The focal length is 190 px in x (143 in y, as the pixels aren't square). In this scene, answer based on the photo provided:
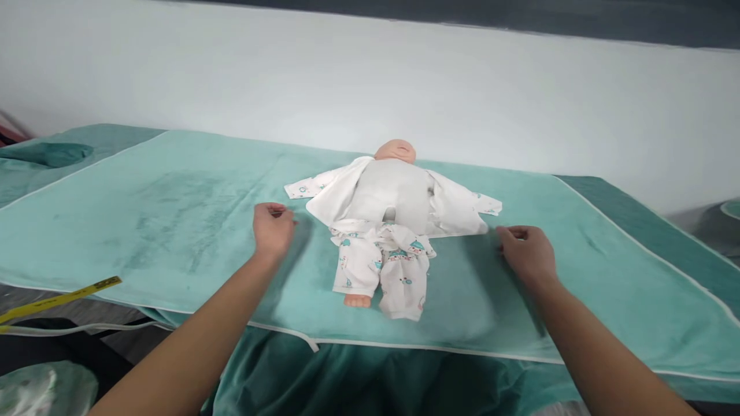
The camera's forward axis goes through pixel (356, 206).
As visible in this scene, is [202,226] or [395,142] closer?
[202,226]

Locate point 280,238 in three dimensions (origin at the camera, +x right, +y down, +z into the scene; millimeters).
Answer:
(-115, 65, 286)

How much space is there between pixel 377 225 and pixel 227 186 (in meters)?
0.387

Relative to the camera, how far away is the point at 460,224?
15.09 inches

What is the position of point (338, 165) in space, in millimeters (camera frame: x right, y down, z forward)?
(-56, -165, 572)

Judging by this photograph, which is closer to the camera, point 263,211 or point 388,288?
point 388,288

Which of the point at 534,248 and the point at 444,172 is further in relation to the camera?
the point at 444,172

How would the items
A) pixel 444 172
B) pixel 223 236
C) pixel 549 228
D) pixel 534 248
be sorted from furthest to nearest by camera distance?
1. pixel 444 172
2. pixel 549 228
3. pixel 223 236
4. pixel 534 248

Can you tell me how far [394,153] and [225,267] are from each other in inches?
17.79

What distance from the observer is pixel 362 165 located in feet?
1.389

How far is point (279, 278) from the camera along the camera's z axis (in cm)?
32.4

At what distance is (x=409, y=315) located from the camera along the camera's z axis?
0.770ft

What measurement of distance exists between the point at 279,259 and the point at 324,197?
19.4cm

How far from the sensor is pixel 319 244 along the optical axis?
1.160 ft

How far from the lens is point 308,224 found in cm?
40.0

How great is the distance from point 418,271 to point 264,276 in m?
0.213

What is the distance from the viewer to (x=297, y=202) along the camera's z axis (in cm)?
43.9

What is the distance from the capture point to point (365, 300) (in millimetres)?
234

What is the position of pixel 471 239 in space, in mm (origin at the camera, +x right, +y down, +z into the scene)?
(224, 86, 371)

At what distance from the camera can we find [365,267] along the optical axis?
0.872 ft

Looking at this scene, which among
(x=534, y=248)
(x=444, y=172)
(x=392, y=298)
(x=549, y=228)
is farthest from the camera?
(x=444, y=172)

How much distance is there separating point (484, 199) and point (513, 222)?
0.089 meters

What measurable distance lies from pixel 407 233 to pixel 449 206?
0.186m
